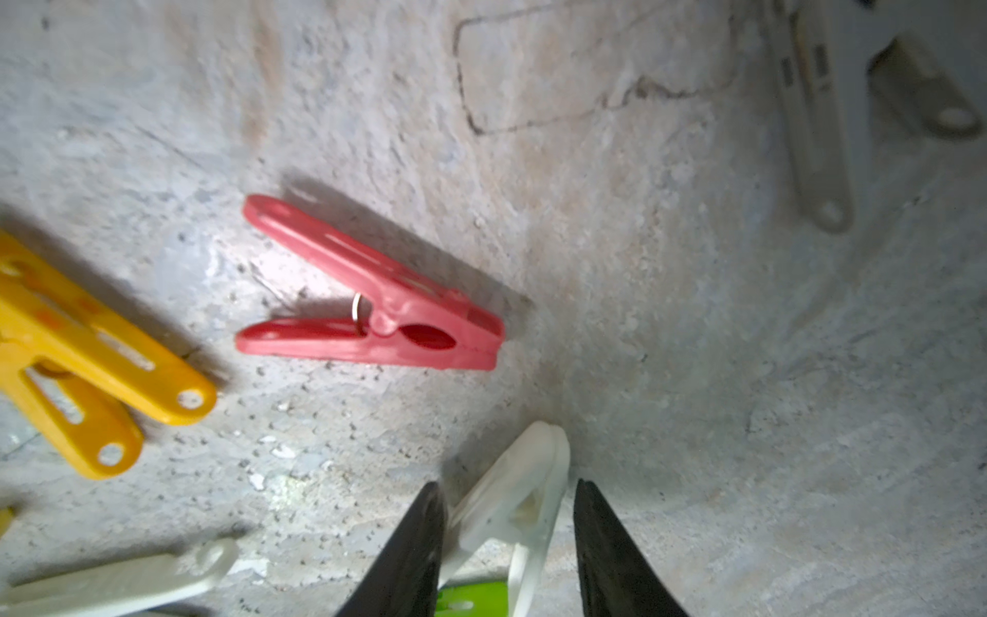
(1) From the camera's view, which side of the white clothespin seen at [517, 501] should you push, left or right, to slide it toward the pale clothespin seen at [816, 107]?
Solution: left
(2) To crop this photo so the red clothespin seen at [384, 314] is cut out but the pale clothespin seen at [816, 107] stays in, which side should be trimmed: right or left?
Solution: left
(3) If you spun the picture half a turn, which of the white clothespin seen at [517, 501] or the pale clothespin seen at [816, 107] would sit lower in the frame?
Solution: the pale clothespin
